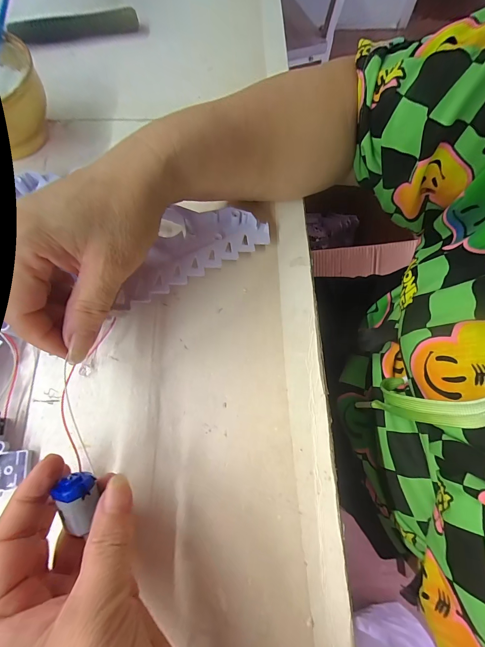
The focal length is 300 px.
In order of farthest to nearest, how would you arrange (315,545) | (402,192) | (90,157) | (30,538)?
(90,157), (402,192), (315,545), (30,538)

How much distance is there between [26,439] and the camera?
0.199m

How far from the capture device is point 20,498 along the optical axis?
0.461ft

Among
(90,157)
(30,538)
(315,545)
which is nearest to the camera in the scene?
(30,538)

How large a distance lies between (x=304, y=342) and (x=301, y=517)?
0.377 feet

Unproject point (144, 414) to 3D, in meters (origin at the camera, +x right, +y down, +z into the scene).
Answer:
(-0.068, 0.063, 0.205)

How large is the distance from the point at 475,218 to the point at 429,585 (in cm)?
26.1

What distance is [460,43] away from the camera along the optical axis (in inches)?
6.97

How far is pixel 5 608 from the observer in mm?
118

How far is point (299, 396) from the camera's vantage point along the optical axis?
21.0 centimetres

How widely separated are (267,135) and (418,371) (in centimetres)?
20.0

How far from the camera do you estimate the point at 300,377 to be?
0.214 metres

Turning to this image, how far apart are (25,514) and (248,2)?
63.2 cm

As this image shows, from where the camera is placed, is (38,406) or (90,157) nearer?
(38,406)

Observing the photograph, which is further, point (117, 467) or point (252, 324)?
point (252, 324)

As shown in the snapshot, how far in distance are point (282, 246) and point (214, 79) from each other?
628 millimetres

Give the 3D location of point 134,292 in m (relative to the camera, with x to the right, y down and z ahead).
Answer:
(-0.079, -0.022, 0.223)

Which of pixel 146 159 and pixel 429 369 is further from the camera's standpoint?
pixel 429 369

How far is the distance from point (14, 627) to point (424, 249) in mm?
359

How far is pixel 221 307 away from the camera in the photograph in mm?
233

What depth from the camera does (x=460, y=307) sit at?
189 millimetres

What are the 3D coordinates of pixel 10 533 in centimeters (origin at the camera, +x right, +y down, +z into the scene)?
(-10.4, 9.5, 13.4)

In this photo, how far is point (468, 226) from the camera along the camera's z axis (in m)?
0.221
